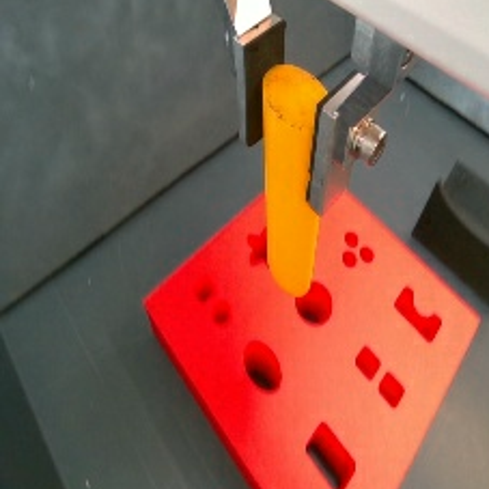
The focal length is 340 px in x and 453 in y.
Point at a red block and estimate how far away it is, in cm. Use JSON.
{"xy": [332, 390], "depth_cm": 28.1}
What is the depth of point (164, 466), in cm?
28.8
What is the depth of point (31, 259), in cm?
34.9
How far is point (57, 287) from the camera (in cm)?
36.0
